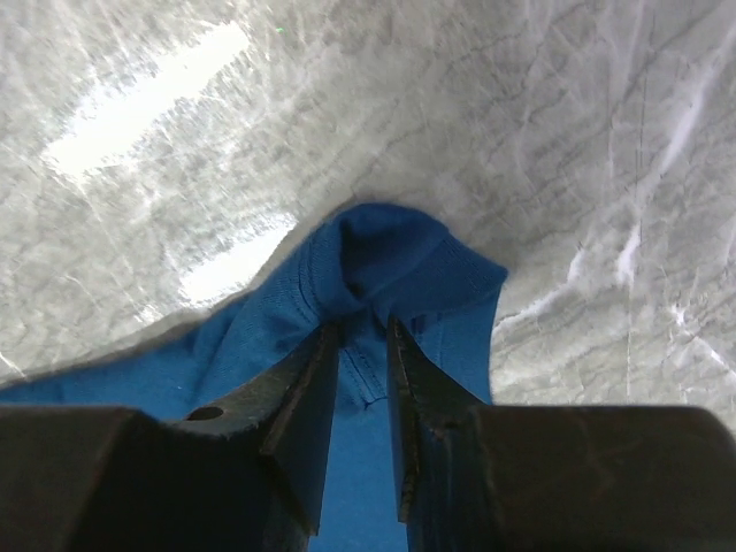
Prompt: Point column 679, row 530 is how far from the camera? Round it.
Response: 3 cm

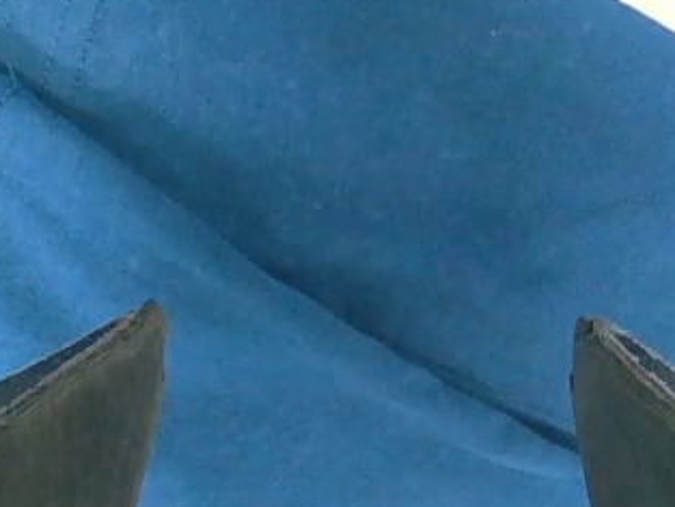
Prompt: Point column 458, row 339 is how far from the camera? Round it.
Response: 22 cm

